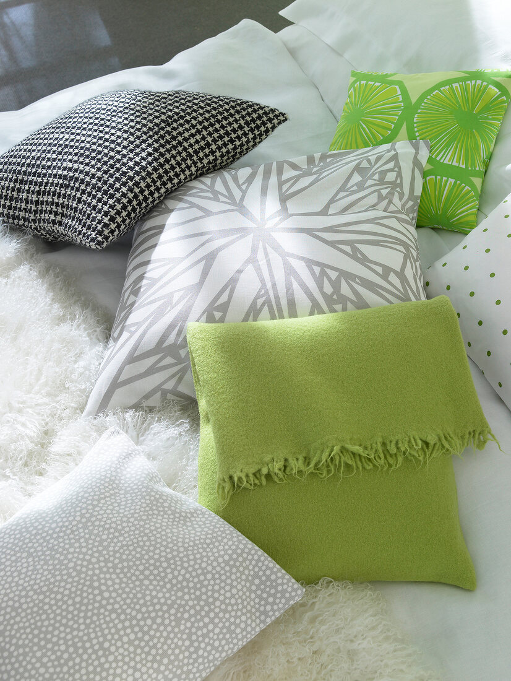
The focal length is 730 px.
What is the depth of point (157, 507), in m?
0.836
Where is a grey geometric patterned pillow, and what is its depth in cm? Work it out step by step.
Location: (263, 258)
Endpoints: (86, 410), (426, 160)
Apparent span = sqrt((426 - 86)**2 + (410 - 160)**2) = 422 px
Physical span ~ 59.4 cm
Depth = focal length * physical span / apparent span = 730 * 59.4 / 422 = 102.8 cm
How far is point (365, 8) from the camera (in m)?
1.512
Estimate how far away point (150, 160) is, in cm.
111.6
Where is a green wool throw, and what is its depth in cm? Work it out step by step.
Location: (341, 439)
Endpoints: (190, 325), (474, 574)
Apparent span = sqrt((474 - 190)**2 + (574 - 325)**2) = 378 px
Physical span ~ 44.8 cm
Depth = focal length * physical span / apparent span = 730 * 44.8 / 378 = 86.5 cm
